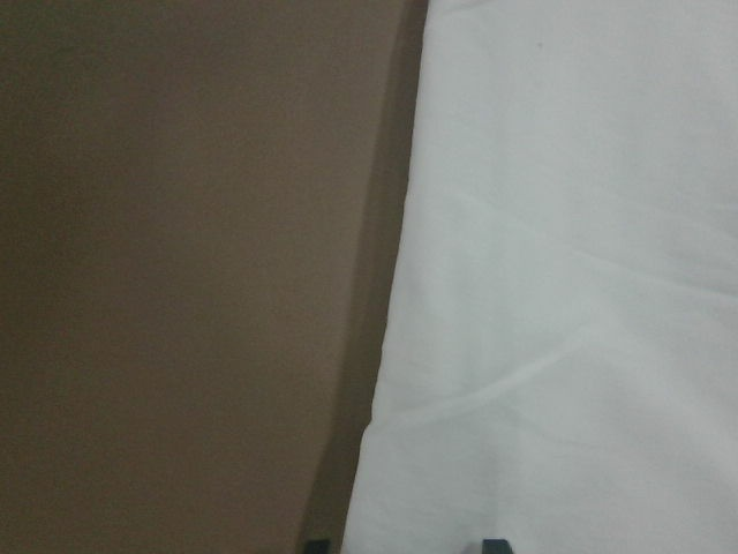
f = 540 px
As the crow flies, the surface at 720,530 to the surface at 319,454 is 136 mm.
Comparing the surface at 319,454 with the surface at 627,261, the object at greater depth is the surface at 627,261.
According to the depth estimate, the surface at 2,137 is 165 mm from the camera.
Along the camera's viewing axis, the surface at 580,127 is 202 mm out.
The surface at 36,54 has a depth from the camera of 171 mm.
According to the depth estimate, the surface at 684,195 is 206 mm from the camera.
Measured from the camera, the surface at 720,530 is 178 mm away.
